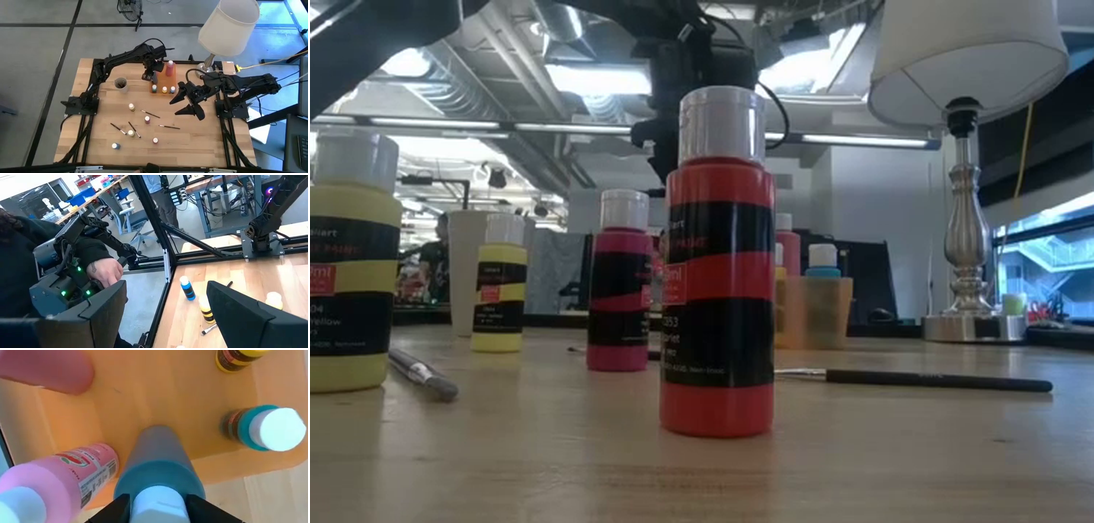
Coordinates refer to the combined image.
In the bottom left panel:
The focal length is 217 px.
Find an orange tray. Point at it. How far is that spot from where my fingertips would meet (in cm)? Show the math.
Where the fingertips would meet: at (157, 503), depth ≈ 11.0 cm
Orange tray: at (189, 410), depth ≈ 23.4 cm
Ahead = object depth - fingertip depth = 23.4 - 11.0 = 12.4 cm
Right of the fingertips ≈ 4.7 cm
Down from the fingertips ≈ -7.9 cm
Straight-line distance = √(ahead² + right² + down²) = √(12.4² + 4.7² + (-7.9)²) = 15.4 cm
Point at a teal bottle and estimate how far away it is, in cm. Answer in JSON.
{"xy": [265, 427], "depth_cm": 13.4}
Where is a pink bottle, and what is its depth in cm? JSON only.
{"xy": [49, 493], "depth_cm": 12.1}
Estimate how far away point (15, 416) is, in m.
0.261
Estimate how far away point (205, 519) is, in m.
0.081
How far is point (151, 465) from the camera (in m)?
0.107
